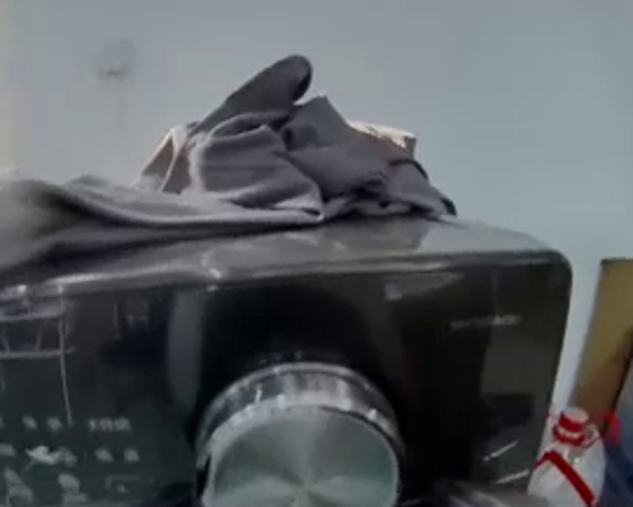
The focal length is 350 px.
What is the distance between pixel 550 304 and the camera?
0.10 meters

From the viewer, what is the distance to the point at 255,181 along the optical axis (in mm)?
231

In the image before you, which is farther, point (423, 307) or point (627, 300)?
point (627, 300)

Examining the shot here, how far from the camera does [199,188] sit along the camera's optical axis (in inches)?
9.85

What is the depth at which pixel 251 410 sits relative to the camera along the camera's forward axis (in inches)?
2.98

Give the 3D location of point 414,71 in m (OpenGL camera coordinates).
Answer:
(0.231, 0.445, -0.808)

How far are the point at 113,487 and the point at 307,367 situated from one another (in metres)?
0.07

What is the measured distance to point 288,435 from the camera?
0.241 feet

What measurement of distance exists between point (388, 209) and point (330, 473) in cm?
20.7

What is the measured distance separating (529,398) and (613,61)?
125.1 cm

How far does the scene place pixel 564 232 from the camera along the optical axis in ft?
2.92

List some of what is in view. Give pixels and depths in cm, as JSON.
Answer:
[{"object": "black washing machine", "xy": [45, 374], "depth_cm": 8.2}, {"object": "silver dial", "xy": [297, 461], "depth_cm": 7.4}]

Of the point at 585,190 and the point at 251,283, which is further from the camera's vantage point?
the point at 585,190

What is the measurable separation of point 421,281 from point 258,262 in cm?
4.4

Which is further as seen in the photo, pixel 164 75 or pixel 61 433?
pixel 164 75

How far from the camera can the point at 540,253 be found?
0.321ft

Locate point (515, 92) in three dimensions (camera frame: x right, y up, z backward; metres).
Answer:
(0.505, 0.433, -0.824)

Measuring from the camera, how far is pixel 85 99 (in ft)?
2.54
